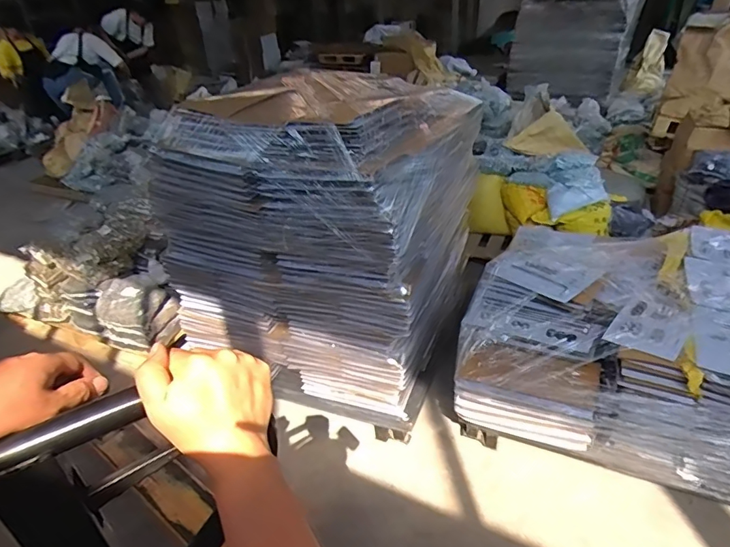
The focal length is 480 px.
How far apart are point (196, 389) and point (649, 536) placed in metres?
1.657

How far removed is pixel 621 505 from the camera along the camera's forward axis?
5.063 ft

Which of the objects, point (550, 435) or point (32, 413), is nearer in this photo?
point (32, 413)

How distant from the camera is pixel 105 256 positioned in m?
2.289

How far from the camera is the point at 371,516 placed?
5.370ft

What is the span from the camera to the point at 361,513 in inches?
65.10

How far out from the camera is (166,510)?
1.557 meters

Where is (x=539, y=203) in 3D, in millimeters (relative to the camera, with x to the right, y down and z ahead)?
(940, -376, 2583)

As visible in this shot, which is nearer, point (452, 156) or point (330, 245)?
point (330, 245)

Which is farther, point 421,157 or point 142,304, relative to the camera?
point 142,304

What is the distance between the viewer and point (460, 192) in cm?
188.5

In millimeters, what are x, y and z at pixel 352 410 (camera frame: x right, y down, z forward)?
(-49, 528, 1839)

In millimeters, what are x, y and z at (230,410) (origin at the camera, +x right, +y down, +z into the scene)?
(-107, 109, 382)

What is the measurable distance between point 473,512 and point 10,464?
1510 mm

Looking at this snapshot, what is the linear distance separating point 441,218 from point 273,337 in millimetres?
762

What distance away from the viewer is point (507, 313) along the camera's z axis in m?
1.699

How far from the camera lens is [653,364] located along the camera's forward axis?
1389 mm

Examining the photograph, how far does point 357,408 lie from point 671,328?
3.578 feet

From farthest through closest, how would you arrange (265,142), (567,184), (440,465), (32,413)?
(567,184), (440,465), (265,142), (32,413)

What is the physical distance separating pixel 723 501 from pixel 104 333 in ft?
8.094

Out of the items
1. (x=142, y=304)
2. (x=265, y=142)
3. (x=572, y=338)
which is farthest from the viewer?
(x=142, y=304)

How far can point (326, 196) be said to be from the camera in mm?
1375

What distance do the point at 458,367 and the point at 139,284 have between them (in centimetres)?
152.0
